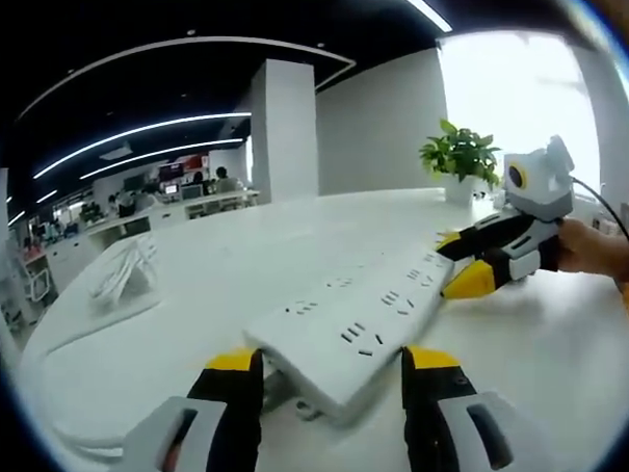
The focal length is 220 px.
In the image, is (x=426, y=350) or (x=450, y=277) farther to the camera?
(x=450, y=277)

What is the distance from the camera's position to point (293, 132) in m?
2.82

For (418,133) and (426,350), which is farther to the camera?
(418,133)

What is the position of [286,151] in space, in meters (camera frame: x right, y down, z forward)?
(-0.391, -1.156, 2.838)

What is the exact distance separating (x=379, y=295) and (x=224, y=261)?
0.26 m

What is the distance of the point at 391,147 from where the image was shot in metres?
2.55

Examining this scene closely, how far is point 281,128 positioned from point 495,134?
2.60m

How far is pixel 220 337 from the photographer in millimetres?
155

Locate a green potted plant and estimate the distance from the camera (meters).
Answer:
[462, 159], 0.690 meters

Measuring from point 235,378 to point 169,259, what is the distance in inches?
14.30

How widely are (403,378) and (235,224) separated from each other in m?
0.58

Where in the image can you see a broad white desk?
[224, 267]

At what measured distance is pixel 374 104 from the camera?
8.343 feet

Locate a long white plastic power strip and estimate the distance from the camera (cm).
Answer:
(354, 335), 11.0 cm

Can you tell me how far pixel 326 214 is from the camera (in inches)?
24.13

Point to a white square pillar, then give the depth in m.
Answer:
(283, 132), 2.751 m

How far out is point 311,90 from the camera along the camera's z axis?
276.4 cm

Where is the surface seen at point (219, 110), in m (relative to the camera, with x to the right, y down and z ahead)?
(-2.043, -2.685, 3.843)

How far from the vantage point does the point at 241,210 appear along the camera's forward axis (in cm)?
82.4

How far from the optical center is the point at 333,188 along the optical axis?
3.65 metres

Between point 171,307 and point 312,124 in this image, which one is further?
point 312,124
